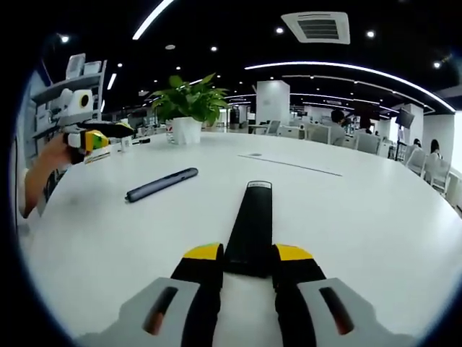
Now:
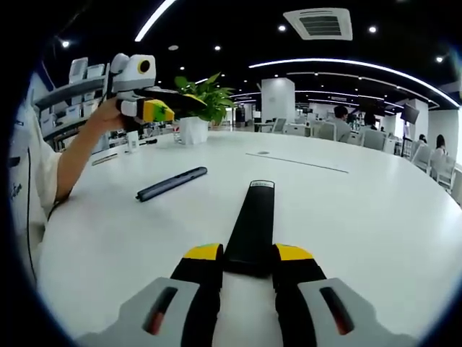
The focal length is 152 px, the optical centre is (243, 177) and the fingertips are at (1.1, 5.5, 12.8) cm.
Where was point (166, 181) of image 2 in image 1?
[156, 181]
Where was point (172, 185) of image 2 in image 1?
[162, 186]
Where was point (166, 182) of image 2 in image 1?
[156, 183]
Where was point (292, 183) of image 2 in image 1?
[287, 186]
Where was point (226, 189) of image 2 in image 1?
[220, 190]
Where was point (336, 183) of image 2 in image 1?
[331, 186]
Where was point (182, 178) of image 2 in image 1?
[172, 179]
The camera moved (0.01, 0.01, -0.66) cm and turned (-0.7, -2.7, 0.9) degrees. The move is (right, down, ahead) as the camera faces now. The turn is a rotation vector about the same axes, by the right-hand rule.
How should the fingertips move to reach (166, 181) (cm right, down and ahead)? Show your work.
Match in image 1: (156, 181)
Lens distortion: too large to triangulate
Depth by eye ≈ 24.0 cm
Right of the camera ≈ -13.4 cm
Down from the camera ≈ 0.7 cm
From the fingertips = (right, down, depth) - fingertips = (-13.4, 0.7, 24.0) - (1.1, 5.5, 12.8) = (-14.5, -4.8, 11.2) cm
Between the fingers? no
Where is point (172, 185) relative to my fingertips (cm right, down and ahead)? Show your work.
Match in image 1: (162, 186)
Lens distortion: small
With the camera's turn undone = (162, 186) rotated by (0.7, 2.7, -0.9) degrees = (171, 185)
Disparity in x = 171 - 172 = -1 px, too small to triangulate
Depth by eye ≈ 24.0 cm
Right of the camera ≈ -12.1 cm
Down from the camera ≈ 1.4 cm
From the fingertips = (right, down, depth) - fingertips = (-12.1, 1.4, 24.0) - (1.1, 5.5, 12.8) = (-13.2, -4.1, 11.2) cm
Between the fingers? no
